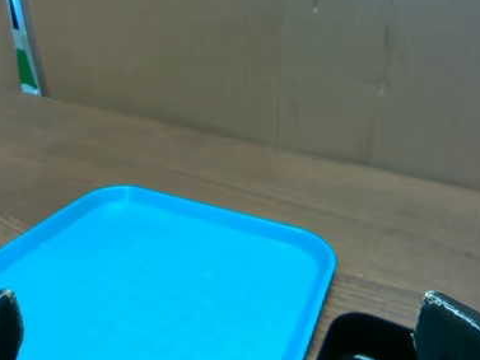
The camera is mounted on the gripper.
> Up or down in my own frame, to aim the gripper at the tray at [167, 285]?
down
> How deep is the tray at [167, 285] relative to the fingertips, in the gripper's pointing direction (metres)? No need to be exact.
about 0.23 m
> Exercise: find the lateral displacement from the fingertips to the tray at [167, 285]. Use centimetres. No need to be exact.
5 cm to the left
